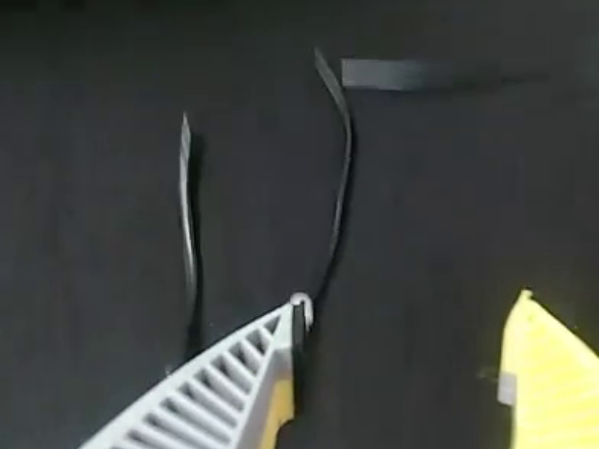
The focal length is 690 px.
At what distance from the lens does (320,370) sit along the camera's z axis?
230 millimetres

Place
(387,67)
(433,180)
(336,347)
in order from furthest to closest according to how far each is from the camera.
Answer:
(387,67), (433,180), (336,347)

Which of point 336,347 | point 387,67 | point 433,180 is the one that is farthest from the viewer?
point 387,67

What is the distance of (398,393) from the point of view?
225 mm

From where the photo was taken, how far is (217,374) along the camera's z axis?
0.104 meters

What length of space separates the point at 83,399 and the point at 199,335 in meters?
0.041

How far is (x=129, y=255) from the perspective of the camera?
25.2cm

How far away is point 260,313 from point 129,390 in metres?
0.048

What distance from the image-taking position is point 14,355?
9.48 inches

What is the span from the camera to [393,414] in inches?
8.75

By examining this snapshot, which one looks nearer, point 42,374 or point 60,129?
point 42,374

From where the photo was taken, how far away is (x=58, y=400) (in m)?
0.233

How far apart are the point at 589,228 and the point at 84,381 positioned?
0.592 ft

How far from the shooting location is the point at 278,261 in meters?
0.247

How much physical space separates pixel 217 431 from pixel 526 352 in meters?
0.049

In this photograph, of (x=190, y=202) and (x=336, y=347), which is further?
(x=190, y=202)

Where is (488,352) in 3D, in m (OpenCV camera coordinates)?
(0.062, 0.042, 0.228)

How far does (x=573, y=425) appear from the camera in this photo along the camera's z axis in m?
0.092

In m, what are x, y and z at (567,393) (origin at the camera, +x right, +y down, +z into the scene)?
(0.038, 0.024, 0.098)

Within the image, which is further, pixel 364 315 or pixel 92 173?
pixel 92 173

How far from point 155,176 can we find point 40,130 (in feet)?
0.172

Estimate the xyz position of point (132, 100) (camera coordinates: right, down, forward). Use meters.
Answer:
(-0.067, -0.050, 0.282)
